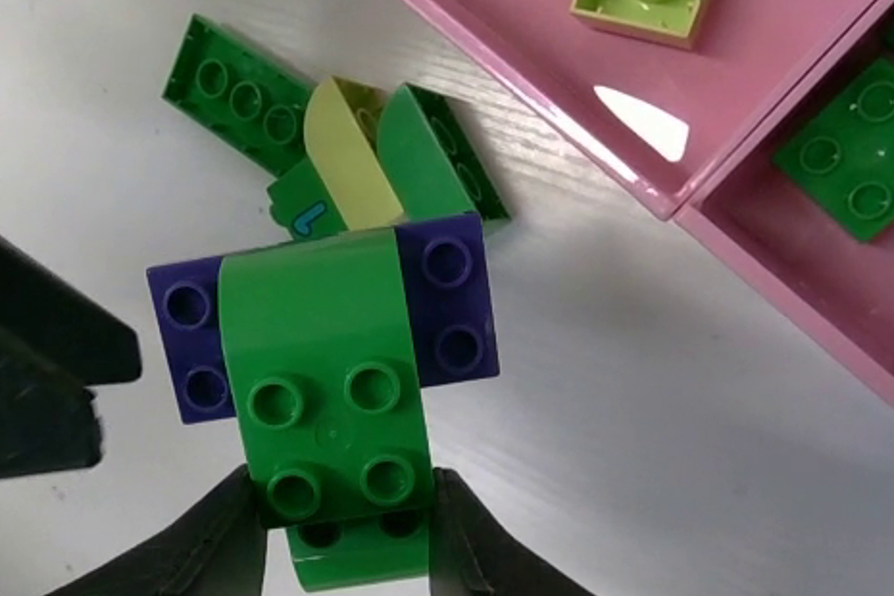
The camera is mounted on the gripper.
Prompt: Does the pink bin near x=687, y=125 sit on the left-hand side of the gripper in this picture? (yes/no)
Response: No.

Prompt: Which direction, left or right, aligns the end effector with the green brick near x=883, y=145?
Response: Right.

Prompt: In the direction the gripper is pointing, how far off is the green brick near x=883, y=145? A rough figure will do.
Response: 8 centimeters.

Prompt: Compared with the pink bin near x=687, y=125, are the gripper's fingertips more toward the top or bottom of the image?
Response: Bottom.

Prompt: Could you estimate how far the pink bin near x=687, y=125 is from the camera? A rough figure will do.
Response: 21 centimeters.

